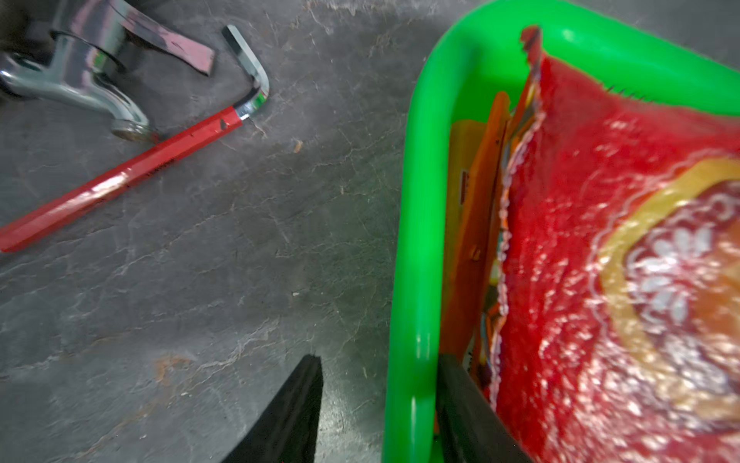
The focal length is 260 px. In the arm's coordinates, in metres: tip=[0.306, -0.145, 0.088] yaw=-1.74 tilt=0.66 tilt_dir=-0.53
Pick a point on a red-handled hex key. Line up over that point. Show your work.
Red-handled hex key: pixel (120, 181)
Where the gripper would land: (373, 371)
Error right in the picture ≈ -0.122 m
Error up in the picture ≈ 0.079 m
Picture right, in the arm's axes = (cos(yaw), sin(yaw)) = (cos(-1.74), sin(-1.74)) = (-0.168, -0.986)
Picture up, in the arm's axes = (-sin(yaw), cos(yaw)) = (0.986, -0.168)
Move = error right · picture right + error up · picture up = -0.122 · (-0.168, -0.986) + 0.079 · (0.986, -0.168) = (0.098, 0.107) m
Target = tip + move = (0.306, -0.145) + (0.098, 0.107) = (0.404, -0.038) m
Distance to move = √(0.098² + 0.107²) = 0.145 m
Already lined up (within 0.02 m)? 0.145 ≥ 0.02, so no
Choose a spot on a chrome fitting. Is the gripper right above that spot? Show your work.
Chrome fitting: pixel (76, 88)
Where the gripper would land: (373, 371)
Error right in the picture ≈ -0.138 m
Error up in the picture ≈ 0.118 m
Picture right, in the arm's axes = (cos(yaw), sin(yaw)) = (cos(-1.74), sin(-1.74)) = (-0.168, -0.986)
Picture up, in the arm's axes = (-sin(yaw), cos(yaw)) = (0.986, -0.168)
Move = error right · picture right + error up · picture up = -0.138 · (-0.168, -0.986) + 0.118 · (0.986, -0.168) = (0.140, 0.116) m
Target = tip + move = (0.306, -0.145) + (0.140, 0.116) = (0.446, -0.029) m
Distance to move = √(0.140² + 0.116²) = 0.182 m
Lined up (within 0.02 m)? 0.182 ≥ 0.02, so no
